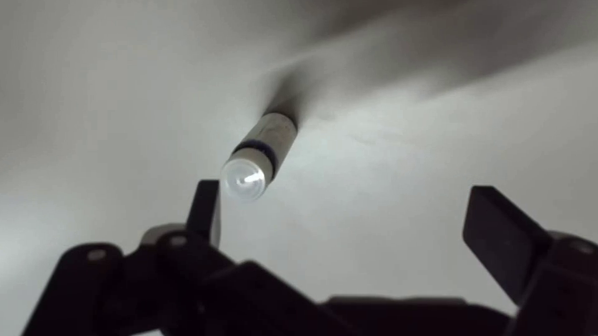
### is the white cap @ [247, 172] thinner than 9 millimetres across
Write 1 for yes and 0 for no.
0

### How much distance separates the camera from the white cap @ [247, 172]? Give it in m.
roughly 0.202 metres

